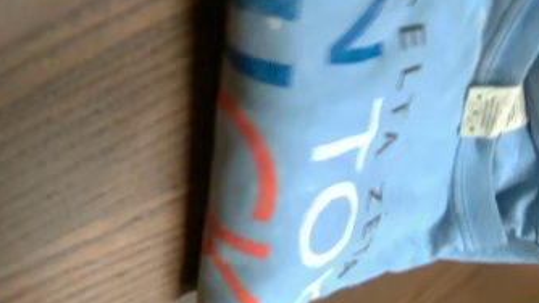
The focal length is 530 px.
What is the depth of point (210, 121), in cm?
21.5
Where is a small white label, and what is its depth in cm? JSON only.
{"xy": [496, 103], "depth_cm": 26.0}
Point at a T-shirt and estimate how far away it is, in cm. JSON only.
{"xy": [412, 44], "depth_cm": 20.9}
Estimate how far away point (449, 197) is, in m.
0.279
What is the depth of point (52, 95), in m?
0.178
